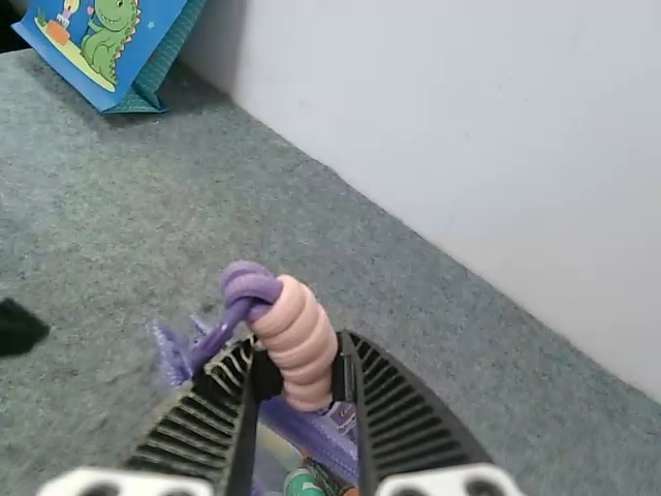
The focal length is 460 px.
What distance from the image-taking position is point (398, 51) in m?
0.460

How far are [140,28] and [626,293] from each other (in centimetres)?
55.9

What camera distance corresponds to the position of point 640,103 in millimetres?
361

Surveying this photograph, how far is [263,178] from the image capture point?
530mm

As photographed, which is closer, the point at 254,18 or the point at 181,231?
the point at 181,231

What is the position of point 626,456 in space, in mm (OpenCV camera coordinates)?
(247, 179, 401)

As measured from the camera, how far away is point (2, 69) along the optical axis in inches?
21.55

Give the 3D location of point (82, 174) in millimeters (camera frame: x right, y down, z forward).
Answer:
(-256, -74, 464)

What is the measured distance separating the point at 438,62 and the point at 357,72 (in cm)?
9.4

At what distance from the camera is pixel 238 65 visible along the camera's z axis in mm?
594

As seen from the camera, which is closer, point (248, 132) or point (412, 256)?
point (412, 256)

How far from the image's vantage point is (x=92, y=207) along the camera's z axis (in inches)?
17.29

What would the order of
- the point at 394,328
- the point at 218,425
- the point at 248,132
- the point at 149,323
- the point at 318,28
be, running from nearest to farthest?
the point at 218,425, the point at 149,323, the point at 394,328, the point at 318,28, the point at 248,132

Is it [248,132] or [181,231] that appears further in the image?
[248,132]

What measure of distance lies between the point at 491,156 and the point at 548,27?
4.65 inches

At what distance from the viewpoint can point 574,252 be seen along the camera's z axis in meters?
0.442

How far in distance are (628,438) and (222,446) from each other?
45.2 cm

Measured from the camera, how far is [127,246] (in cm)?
41.8

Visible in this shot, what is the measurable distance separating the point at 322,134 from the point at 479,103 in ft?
0.648

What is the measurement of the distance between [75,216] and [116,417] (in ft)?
0.661

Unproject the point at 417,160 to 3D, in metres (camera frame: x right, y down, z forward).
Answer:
(0.083, -0.094, 0.500)

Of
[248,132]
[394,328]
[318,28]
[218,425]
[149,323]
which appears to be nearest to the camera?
[218,425]

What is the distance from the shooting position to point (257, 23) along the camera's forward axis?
0.546 meters
